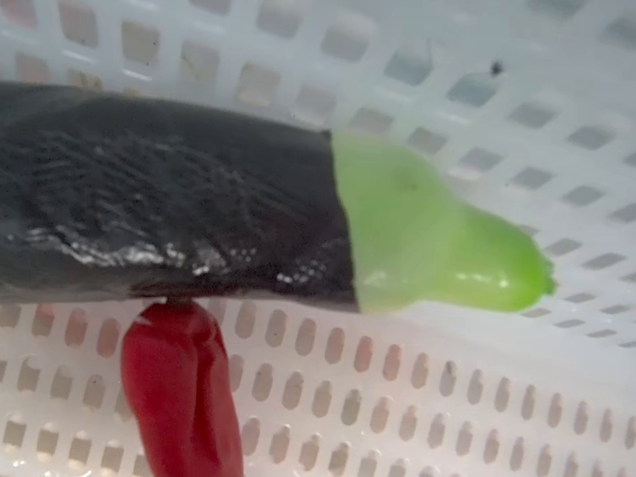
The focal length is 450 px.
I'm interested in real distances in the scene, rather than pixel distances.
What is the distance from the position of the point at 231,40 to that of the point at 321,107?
0.019 metres

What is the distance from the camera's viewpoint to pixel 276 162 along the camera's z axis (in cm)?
8.4

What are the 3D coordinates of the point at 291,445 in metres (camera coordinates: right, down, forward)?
(-0.008, 0.060, 0.134)

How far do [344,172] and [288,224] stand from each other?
14 millimetres

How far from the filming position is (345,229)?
8.5cm

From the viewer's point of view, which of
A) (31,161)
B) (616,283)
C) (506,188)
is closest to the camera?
(31,161)

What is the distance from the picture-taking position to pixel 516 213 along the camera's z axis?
105 millimetres

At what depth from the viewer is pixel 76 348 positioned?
0.386 feet

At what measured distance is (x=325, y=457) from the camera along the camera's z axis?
13.7 centimetres

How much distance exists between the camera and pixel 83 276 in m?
0.075

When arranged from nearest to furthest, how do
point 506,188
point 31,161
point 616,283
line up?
point 31,161 → point 506,188 → point 616,283

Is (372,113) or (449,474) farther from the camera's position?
(449,474)

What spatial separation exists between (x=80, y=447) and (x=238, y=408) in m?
0.049

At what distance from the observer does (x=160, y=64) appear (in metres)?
0.080

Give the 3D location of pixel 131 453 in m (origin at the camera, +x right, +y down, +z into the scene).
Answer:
(-0.055, 0.059, 0.119)

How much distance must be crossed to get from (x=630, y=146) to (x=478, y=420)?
9.4 centimetres

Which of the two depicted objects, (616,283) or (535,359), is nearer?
(616,283)

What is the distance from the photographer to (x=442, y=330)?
0.153 m

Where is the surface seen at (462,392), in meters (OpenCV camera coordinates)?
(0.045, 0.047, 0.153)

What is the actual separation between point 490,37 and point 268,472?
0.114m

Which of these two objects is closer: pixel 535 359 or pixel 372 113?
pixel 372 113

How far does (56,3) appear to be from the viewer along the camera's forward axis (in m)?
0.073

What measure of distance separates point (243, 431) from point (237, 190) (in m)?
0.080
